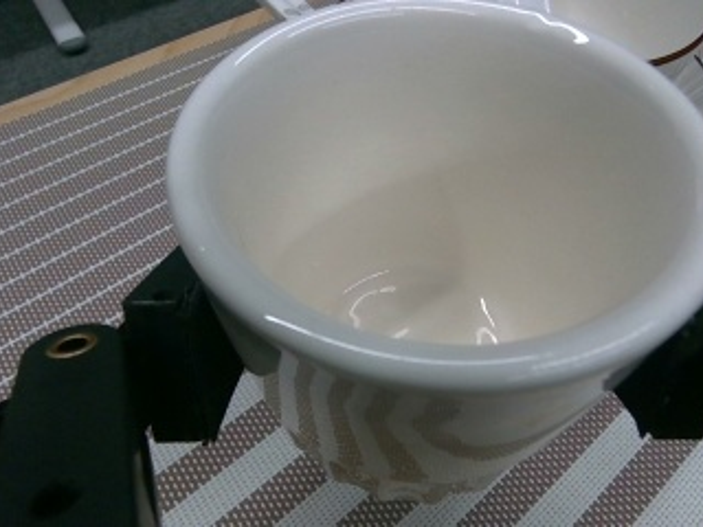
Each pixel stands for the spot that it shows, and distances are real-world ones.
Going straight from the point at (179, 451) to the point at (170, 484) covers 0.010 meters.
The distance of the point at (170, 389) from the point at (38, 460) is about 0.025 meters.
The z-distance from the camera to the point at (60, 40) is 1.212 meters.
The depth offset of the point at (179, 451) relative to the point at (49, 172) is -0.064 meters.
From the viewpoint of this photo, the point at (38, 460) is 0.055 meters away.
